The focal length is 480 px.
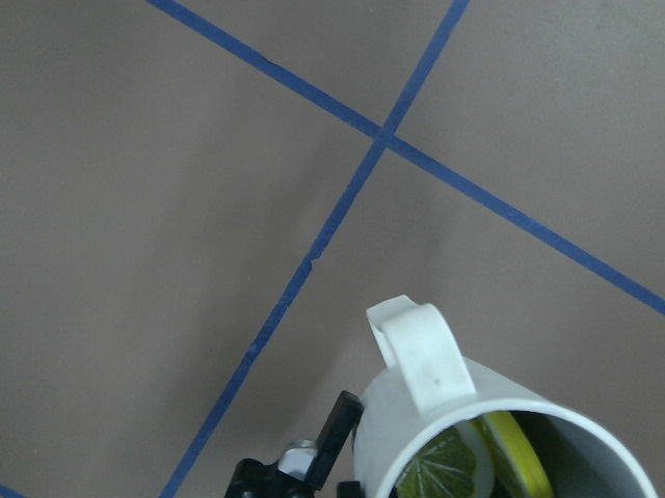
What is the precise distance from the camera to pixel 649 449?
379 mm

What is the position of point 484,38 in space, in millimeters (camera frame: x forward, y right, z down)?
(331, 104, -146)

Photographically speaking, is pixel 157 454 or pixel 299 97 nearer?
pixel 299 97

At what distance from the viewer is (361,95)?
0.337m

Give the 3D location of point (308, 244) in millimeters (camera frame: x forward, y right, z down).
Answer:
(355, -18, -6)

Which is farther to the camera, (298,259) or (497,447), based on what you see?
(298,259)

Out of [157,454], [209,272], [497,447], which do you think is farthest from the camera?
[157,454]

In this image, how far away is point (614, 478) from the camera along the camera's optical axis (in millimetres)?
168

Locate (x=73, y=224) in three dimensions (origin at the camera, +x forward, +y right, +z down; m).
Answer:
(0.353, -0.190, -0.020)

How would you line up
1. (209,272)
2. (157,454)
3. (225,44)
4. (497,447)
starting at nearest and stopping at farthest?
1. (497,447)
2. (225,44)
3. (209,272)
4. (157,454)

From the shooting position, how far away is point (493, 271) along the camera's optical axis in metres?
0.357

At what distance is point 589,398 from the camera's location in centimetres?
37.3

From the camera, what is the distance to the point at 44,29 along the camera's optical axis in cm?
33.1

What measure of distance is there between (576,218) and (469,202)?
0.259ft

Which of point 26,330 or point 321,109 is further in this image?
point 26,330

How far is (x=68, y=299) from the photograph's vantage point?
362 millimetres

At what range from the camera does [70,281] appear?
360mm

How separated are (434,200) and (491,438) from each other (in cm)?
20.5

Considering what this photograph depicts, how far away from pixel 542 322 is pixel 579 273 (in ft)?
0.147

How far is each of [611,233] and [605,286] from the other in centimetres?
4.0

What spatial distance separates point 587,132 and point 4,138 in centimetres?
41.4

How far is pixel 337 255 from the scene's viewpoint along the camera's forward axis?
356mm

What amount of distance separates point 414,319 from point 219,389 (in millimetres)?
253
